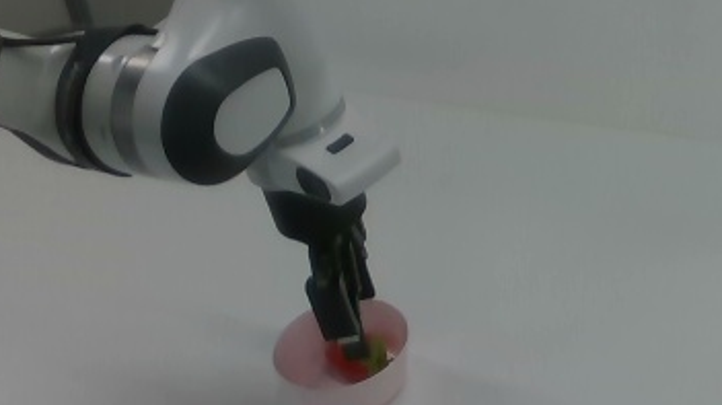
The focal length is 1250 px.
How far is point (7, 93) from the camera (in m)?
0.81
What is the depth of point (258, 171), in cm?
92.3
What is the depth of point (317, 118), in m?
0.91
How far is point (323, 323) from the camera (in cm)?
96.7
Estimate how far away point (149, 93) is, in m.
0.80
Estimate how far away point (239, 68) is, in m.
0.82
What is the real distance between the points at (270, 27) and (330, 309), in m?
0.23
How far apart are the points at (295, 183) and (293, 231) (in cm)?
6.0
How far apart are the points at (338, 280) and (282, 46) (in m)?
0.19
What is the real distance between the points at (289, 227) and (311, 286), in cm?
4.9
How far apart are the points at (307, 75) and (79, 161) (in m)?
0.17
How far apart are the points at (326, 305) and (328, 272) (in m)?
0.03
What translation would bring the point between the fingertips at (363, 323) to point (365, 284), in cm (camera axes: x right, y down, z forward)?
-0.1, -3.1, 2.2
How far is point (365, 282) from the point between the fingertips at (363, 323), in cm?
3.9
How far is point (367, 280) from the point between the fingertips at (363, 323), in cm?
4.0
